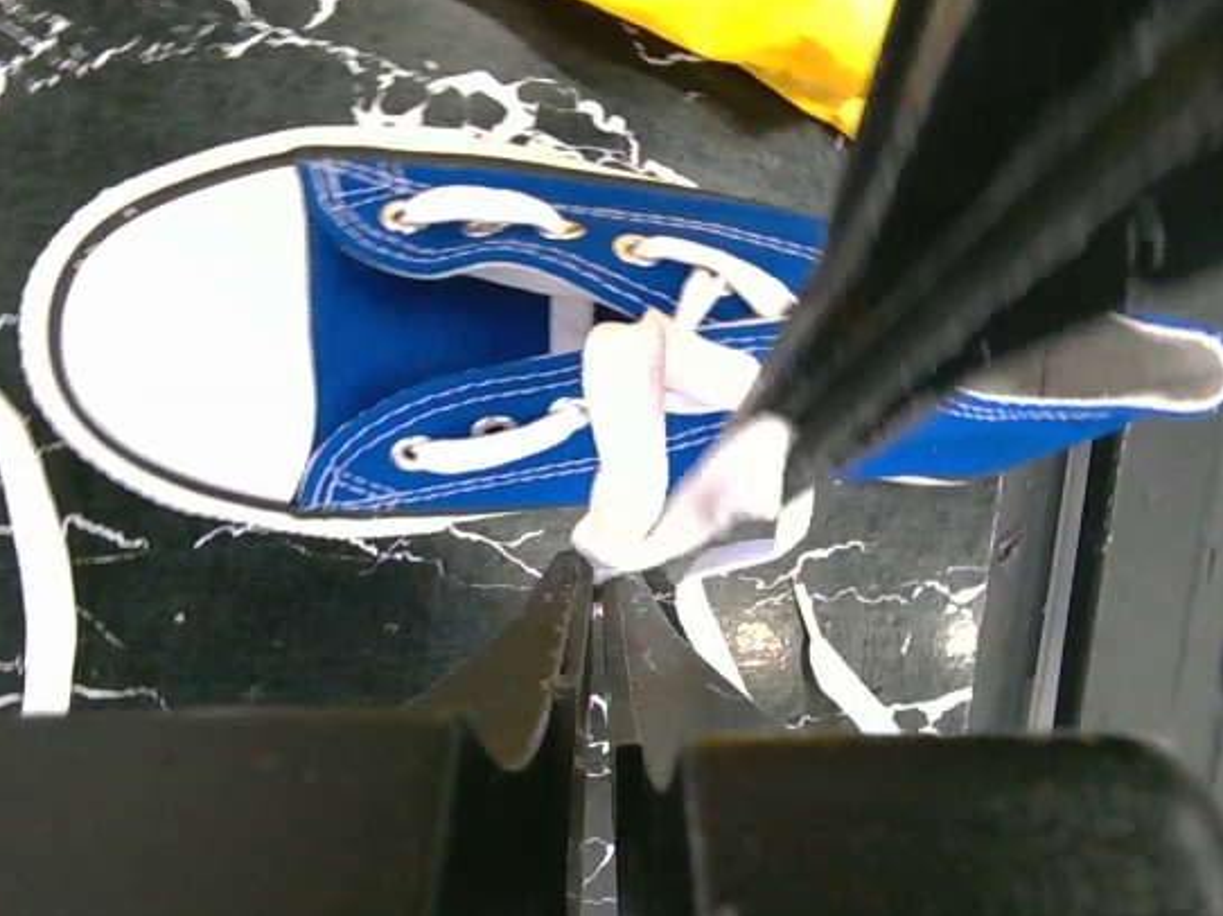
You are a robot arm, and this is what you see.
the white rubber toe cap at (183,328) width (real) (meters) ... 0.05
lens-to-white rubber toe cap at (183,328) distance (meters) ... 0.17
